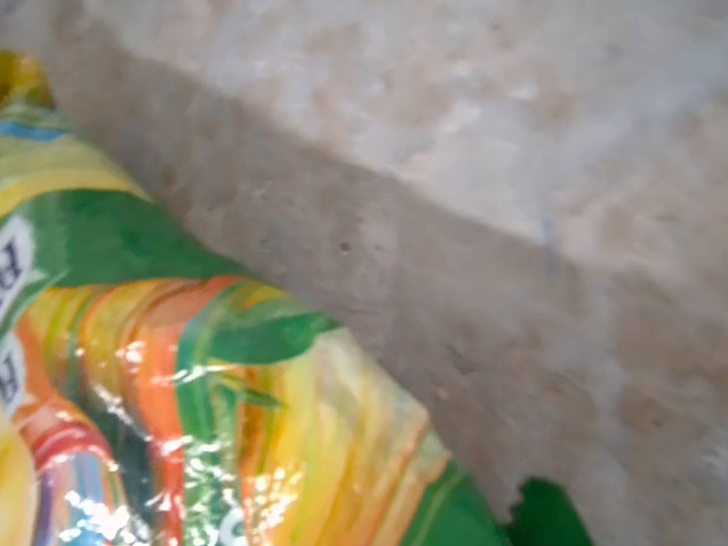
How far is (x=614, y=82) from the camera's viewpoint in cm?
8.5

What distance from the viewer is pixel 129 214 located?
105 millimetres

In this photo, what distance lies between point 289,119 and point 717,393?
3.12 inches

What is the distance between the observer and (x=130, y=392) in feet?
0.294

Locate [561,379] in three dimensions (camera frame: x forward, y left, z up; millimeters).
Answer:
(91, -29, -15)

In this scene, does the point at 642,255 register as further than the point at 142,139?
No

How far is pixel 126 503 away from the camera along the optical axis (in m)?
0.089

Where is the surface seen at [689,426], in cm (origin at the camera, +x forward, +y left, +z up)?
(8.2, -4.4, -2.0)

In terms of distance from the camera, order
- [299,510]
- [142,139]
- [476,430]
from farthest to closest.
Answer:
1. [142,139]
2. [476,430]
3. [299,510]

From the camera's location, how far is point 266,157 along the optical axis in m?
0.116

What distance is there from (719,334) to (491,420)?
34 millimetres

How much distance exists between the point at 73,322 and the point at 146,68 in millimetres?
57

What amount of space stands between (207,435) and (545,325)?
0.166ft

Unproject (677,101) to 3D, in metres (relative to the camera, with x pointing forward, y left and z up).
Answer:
(0.081, -0.041, 0.020)

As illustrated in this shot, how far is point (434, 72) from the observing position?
0.321 ft

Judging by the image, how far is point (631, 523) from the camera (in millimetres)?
87

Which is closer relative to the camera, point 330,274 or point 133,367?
point 133,367

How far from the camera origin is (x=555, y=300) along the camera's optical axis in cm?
9.0

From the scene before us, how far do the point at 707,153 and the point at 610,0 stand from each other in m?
0.023

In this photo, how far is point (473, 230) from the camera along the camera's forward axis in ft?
0.316

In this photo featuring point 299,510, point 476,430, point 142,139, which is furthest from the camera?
point 142,139

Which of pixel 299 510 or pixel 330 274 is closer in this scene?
pixel 299 510
